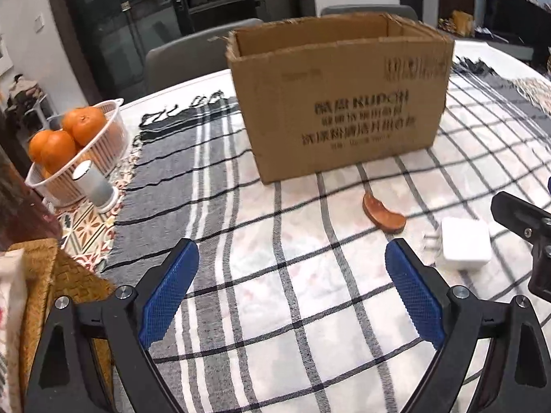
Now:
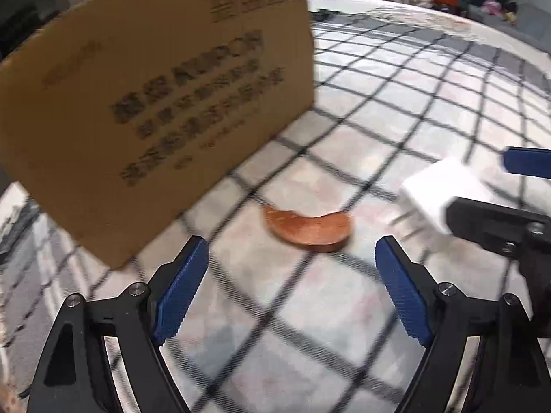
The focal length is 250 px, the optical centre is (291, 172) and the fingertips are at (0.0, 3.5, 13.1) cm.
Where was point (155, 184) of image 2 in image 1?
[316, 150]
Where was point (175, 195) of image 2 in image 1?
[322, 161]
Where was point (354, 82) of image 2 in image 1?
[465, 143]
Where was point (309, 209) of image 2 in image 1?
[389, 205]
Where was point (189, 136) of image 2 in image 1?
[346, 134]
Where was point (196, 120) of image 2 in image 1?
[354, 127]
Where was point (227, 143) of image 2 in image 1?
[364, 147]
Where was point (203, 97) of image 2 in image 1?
[363, 118]
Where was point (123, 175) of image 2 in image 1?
[303, 137]
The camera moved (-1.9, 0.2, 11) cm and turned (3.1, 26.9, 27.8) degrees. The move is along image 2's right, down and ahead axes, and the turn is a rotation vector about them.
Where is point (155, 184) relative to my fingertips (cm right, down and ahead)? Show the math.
Same point in image 1: (316, 150)
Lens distortion: too large to triangulate
Estimated depth ≈ 13.7 cm
Right of the camera ≈ -8.4 cm
Down from the camera ≈ 0.7 cm
From the fingertips = (right, down, depth) - fingertips = (-8.4, 0.7, 13.7) - (0.0, 3.5, 13.1) = (-8.4, -2.8, 0.6) cm
Would the fingertips close on that exact spot? no
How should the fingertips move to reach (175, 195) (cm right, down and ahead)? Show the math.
Same point in image 1: (322, 161)
Lens distortion: too large to triangulate
Estimated depth ≈ 15.3 cm
Right of the camera ≈ -7.7 cm
Down from the camera ≈ 1.5 cm
From the fingertips = (right, down, depth) - fingertips = (-7.7, 1.5, 15.3) - (0.0, 3.5, 13.1) = (-7.7, -2.0, 2.2) cm
Would the fingertips close on that exact spot? no
